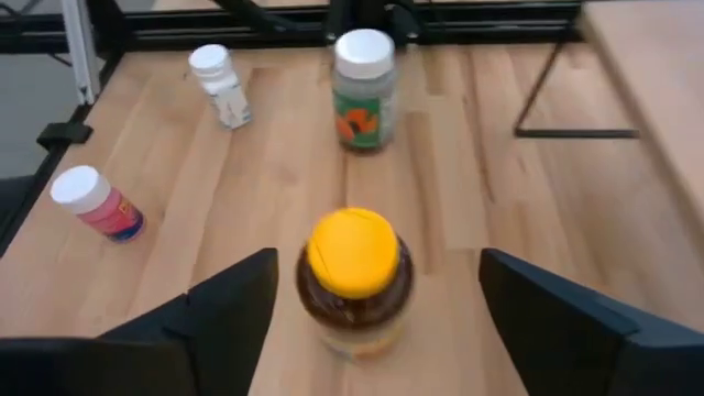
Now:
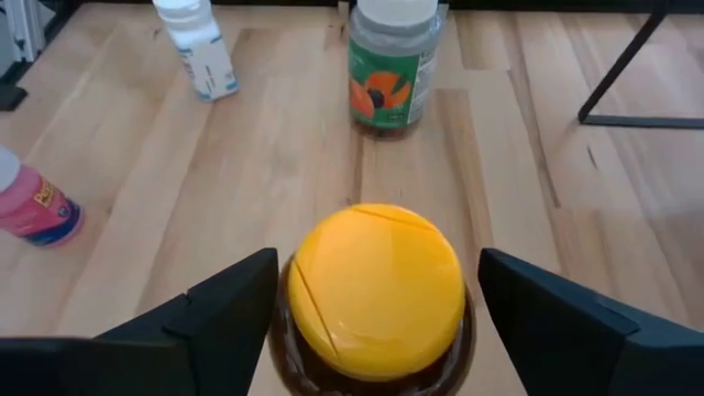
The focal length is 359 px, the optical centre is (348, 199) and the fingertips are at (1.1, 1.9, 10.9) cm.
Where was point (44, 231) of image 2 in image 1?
[123, 231]
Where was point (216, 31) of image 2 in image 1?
[235, 80]
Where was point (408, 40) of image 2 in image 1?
[373, 87]
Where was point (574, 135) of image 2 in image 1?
[510, 147]
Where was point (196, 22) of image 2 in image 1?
[221, 75]
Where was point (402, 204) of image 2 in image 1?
[372, 207]
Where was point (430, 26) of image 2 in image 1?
[388, 76]
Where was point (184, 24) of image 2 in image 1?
[212, 78]
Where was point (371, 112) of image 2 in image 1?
[352, 137]
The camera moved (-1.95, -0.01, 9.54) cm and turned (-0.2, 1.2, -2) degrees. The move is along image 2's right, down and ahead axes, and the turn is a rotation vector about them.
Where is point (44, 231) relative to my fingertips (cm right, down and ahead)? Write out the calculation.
In image 1: (123, 231)
Lens distortion: small
With the camera's turn undone = (123, 231) rotated by (0.2, -1.2, 2) degrees = (111, 222)
Shift in x = 111 − 44 = 67 px
Pixels from centre = 111 − 348 = -237 px
Depth = (focal length × move right − pixels from centre × move ahead) / shift = (359 × (-1.95) − (-237) × 9.54) / 67 = (-700.05 − (-2260.98)) / 67 = 1560.93 / 67 = 23.3 cm
Right of the camera ≈ -20.0 cm
Down from the camera ≈ 2.1 cm
Offset = (right, down, depth) − fingertips = (-20.0, 2.1, 23.3) − (1.1, 1.9, 10.9) = (-21.1, 0.2, 12.4) cm
Between the fingers? no
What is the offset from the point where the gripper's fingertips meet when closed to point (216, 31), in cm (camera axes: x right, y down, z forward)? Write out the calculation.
In image 1: (235, 80)
Lens distortion: small
With the camera's turn undone = (235, 80) rotated by (0.2, -1.2, 2) degrees = (231, 74)
Shift in y = 74 − 31 = 43 px
Pixels from centre = 74 − 199 = -125 px
Depth = (focal length × move down − pixels from centre × move ahead) / shift = (359 × (-0.01) − (-125) × 9.54) / 43 = (-3.59 − (-1192.5)) / 43 = 1188.91 / 43 = 27.6 cm
Right of the camera ≈ -10.3 cm
Down from the camera ≈ -13.1 cm
Offset = (right, down, depth) − fingertips = (-10.3, -13.1, 27.6) − (1.1, 1.9, 10.9) = (-11.4, -15.0, 16.7) cm
Between the fingers? no
